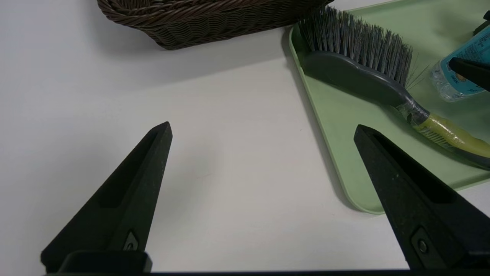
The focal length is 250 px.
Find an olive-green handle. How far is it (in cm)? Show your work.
Pixel: (438, 128)
Edges: (451, 149), (461, 128)
Span in the image = sqrt((461 - 451)^2 + (149 - 128)^2) = 23 px
Real span ≈ 2.6 cm
Depth = focal length * real span / span in the image = 250 * 2.6 / 23 = 28.3 cm
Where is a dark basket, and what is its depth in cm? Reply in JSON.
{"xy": [176, 20], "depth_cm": 24.2}
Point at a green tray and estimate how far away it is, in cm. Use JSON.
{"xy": [434, 23], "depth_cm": 35.8}
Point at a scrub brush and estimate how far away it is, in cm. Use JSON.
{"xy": [358, 58], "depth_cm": 28.5}
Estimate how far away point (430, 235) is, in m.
0.073
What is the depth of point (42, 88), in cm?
31.5
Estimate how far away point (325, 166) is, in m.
0.294
